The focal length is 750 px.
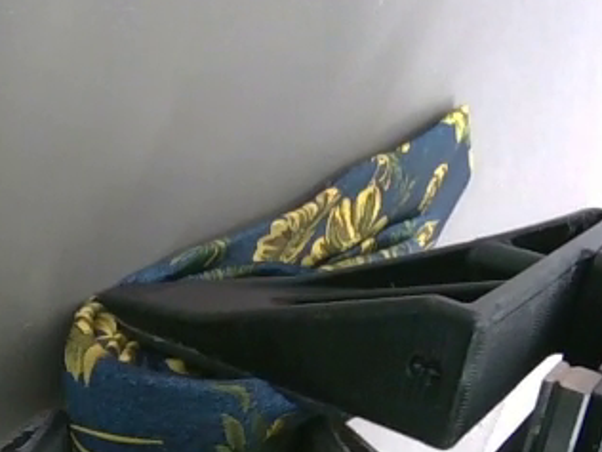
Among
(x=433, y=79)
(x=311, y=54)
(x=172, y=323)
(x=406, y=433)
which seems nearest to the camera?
(x=406, y=433)

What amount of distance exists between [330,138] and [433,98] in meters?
0.086

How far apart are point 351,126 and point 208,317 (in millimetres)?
126

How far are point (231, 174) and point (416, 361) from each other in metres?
0.088

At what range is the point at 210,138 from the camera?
0.177 metres

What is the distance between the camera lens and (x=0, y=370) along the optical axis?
0.433 feet

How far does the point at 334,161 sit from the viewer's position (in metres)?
0.241

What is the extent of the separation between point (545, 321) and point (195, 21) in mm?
92

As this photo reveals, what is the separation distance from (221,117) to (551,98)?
0.369 metres

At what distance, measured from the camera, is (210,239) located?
0.187 m

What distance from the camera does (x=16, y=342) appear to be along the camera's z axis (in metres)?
0.134

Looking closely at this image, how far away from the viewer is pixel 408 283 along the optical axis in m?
0.163

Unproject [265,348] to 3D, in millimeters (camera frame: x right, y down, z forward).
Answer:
(-6, 21, 127)

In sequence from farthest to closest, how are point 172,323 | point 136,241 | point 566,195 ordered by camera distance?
point 566,195 > point 136,241 > point 172,323

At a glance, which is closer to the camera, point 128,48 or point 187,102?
point 128,48

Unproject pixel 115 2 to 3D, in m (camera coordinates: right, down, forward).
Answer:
(-0.034, -0.041, 0.139)

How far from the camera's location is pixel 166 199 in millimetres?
167

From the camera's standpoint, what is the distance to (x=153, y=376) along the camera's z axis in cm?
12.3

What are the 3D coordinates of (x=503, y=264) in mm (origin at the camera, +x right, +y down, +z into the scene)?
(43, 9, 168)

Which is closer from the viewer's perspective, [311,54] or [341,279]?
[341,279]

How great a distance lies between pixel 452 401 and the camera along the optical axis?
0.112 metres

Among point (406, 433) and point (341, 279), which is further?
point (341, 279)

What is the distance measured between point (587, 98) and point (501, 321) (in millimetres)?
539
